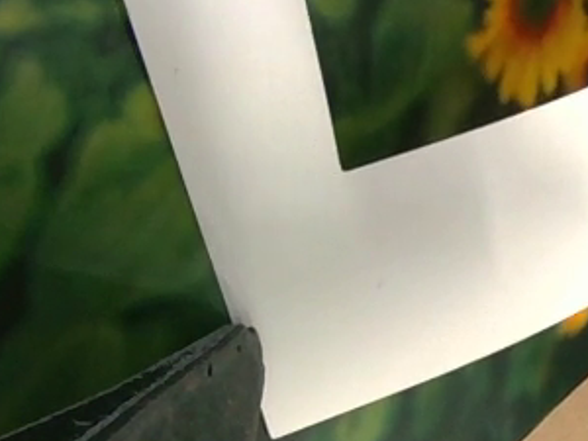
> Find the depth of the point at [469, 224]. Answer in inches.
Estimated at 7.6 inches.
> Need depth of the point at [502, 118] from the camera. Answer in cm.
Looks like 19.2 centimeters.
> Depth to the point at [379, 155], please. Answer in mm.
169 millimeters from the camera.
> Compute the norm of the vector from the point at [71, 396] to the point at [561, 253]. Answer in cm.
My estimate is 13.8 centimeters.
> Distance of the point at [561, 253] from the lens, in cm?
Looks like 22.6 centimeters.
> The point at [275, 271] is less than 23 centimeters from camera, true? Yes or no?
Yes
